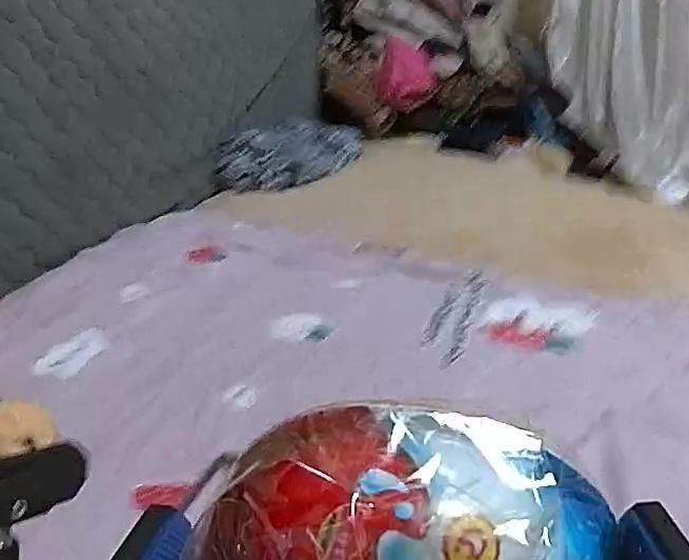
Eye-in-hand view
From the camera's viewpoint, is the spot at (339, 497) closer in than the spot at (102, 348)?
Yep.
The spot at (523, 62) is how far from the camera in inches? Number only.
91.0
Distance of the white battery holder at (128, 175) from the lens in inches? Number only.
No white battery holder in this image.
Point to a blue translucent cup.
Not in the image.
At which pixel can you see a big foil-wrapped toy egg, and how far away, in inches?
(404, 545), 3.2 inches
